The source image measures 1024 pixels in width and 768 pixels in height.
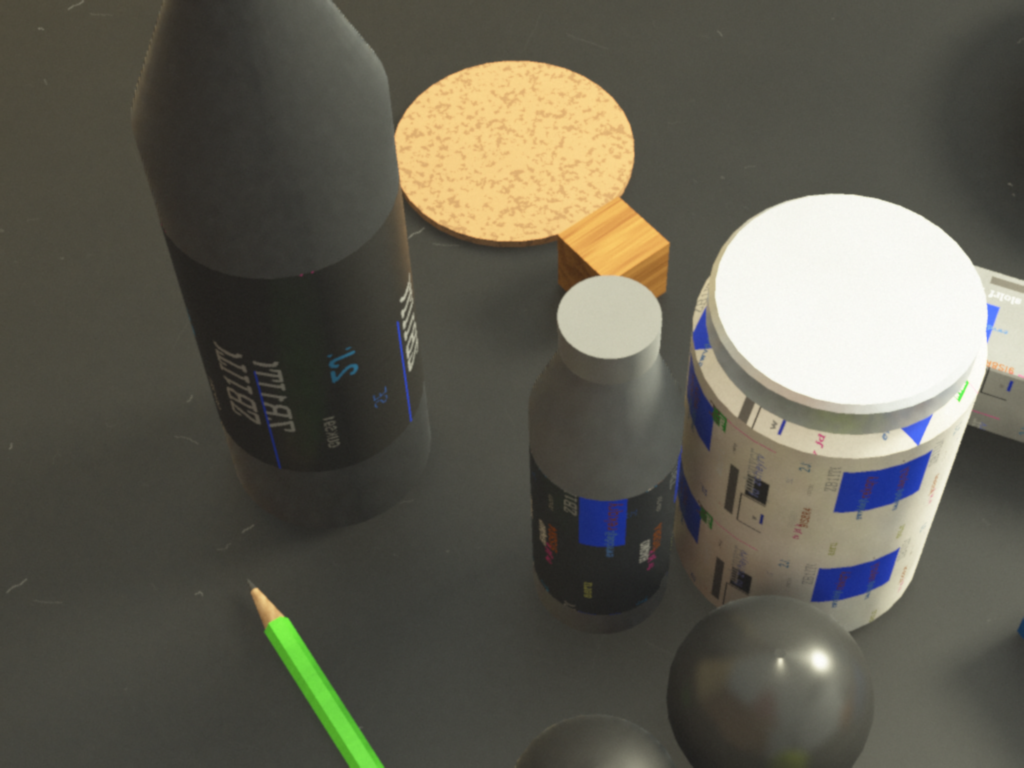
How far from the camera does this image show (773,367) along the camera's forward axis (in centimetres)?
49.2

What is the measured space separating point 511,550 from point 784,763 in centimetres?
14.3

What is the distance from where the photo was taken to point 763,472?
1.700 feet

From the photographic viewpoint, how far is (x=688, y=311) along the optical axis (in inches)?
26.96

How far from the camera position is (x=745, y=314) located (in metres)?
0.504

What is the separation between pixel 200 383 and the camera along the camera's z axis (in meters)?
0.671

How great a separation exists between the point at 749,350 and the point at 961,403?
67mm

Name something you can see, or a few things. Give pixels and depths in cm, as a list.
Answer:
- bottle [604,459]: 51.2 cm
- jar [825,404]: 48.6 cm

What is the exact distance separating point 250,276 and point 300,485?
0.120 m

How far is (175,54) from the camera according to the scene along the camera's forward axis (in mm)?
463

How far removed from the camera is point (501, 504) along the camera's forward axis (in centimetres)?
63.6

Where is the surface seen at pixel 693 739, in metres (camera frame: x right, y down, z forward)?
(0.057, 0.112, 0.536)

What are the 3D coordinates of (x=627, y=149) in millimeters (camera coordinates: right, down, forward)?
(49, -100, 730)

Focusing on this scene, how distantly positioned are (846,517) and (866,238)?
8.6 cm

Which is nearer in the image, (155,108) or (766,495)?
(155,108)

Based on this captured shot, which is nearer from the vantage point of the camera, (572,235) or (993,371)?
(993,371)

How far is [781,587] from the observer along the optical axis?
568 millimetres
